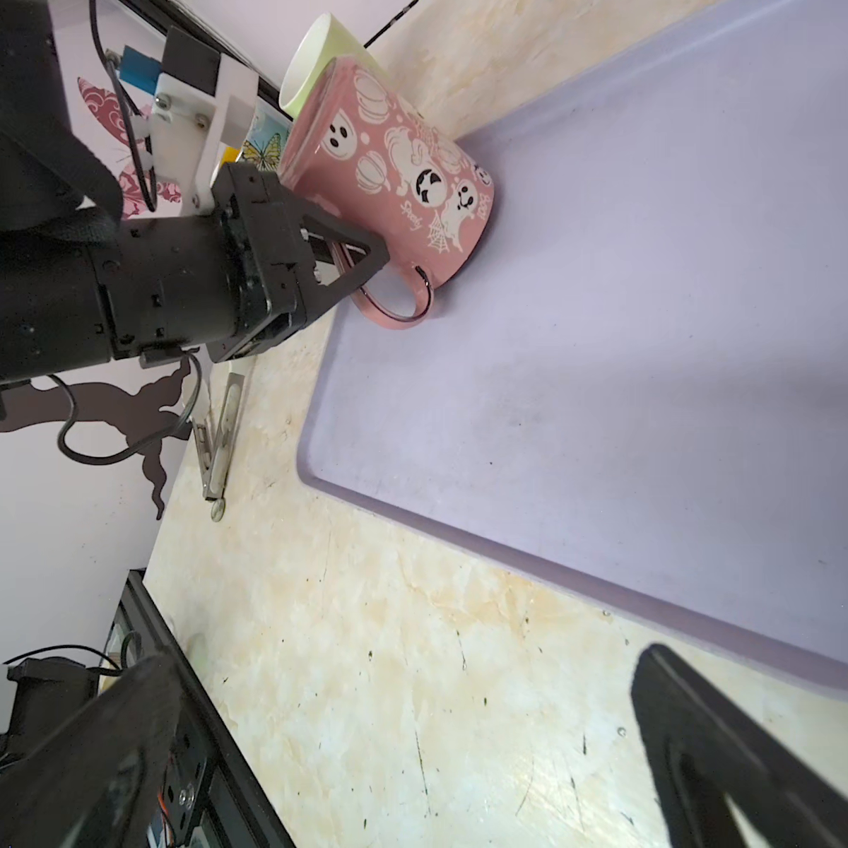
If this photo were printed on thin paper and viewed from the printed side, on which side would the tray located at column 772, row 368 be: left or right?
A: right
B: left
A
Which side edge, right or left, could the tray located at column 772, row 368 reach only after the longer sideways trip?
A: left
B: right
A
